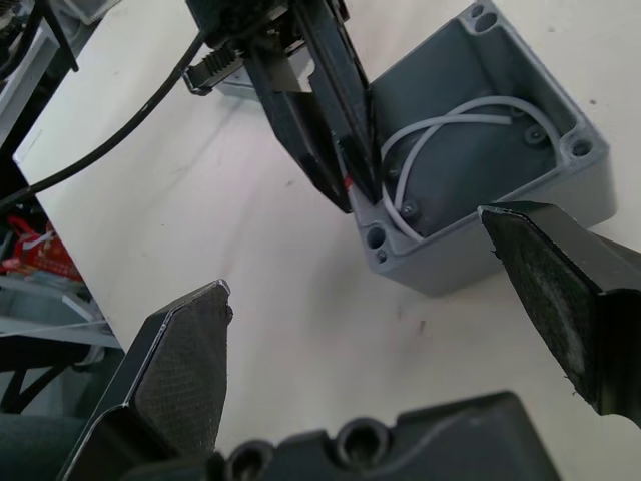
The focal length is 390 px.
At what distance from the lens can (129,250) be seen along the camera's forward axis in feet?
0.843

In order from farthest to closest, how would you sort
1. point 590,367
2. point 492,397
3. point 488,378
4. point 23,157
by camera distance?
point 23,157
point 488,378
point 590,367
point 492,397

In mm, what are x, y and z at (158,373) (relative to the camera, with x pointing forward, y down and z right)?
(69, 24, -29)

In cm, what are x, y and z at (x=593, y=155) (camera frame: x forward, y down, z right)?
(9.9, -2.1, 7.0)

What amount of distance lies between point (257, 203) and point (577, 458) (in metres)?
0.178

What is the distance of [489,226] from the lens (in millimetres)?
99

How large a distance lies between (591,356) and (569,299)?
10mm

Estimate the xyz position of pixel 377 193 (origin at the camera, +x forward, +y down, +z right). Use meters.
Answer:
(0.140, -0.016, 0.020)

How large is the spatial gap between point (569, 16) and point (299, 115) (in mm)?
148

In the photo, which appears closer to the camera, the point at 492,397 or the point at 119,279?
the point at 492,397

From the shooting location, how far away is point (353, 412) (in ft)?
0.486

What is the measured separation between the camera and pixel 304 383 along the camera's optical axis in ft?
0.528

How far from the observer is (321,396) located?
0.511 ft

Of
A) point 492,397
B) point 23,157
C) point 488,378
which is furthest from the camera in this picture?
point 23,157

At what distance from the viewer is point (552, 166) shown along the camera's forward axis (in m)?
0.130

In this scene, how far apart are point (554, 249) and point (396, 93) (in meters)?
0.104

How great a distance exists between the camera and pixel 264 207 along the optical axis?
0.219 m

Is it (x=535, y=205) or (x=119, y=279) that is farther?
(x=119, y=279)

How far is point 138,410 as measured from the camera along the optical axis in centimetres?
6.2

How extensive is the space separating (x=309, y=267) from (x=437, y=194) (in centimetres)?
6.7

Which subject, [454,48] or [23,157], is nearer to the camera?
[454,48]

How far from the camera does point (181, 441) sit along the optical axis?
0.070 m

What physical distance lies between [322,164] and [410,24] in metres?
0.143
